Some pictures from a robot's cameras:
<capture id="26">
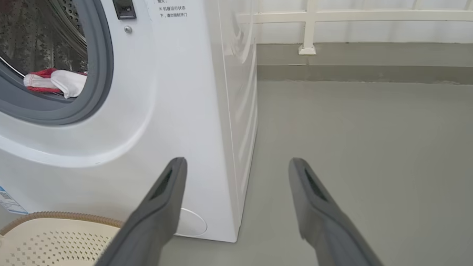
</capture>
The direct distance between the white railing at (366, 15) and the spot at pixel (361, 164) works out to 72.0 cm.
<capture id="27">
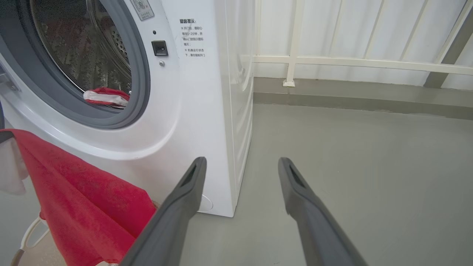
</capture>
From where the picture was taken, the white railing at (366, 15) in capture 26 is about 111.3 cm away.
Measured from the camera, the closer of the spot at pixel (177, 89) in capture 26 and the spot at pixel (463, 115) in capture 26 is the spot at pixel (177, 89) in capture 26.
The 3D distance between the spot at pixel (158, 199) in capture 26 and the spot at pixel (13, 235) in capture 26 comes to 58.5 cm.
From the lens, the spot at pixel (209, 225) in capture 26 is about 50.6 cm away.
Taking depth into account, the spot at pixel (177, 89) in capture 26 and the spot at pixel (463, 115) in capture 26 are 103.1 cm apart.
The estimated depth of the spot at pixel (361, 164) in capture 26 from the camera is 74.2 cm.
